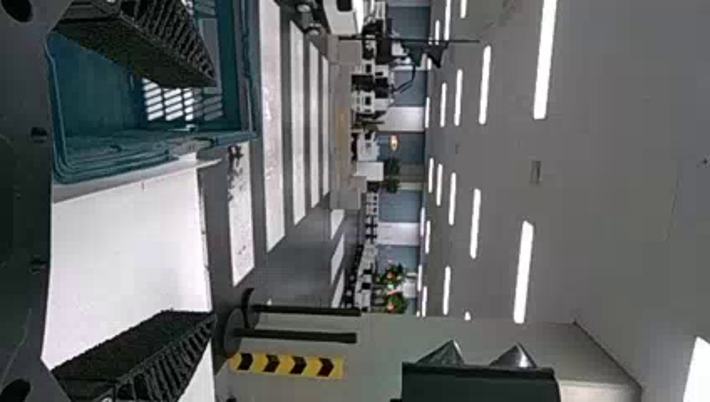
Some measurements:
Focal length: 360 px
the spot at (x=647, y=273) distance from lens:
2.24 meters
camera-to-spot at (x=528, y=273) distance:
4.05 meters
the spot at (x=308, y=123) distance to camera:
4.78 meters
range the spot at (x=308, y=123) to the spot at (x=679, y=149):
3.74 meters
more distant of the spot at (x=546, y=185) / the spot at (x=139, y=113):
the spot at (x=546, y=185)
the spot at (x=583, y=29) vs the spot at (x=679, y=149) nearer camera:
the spot at (x=679, y=149)
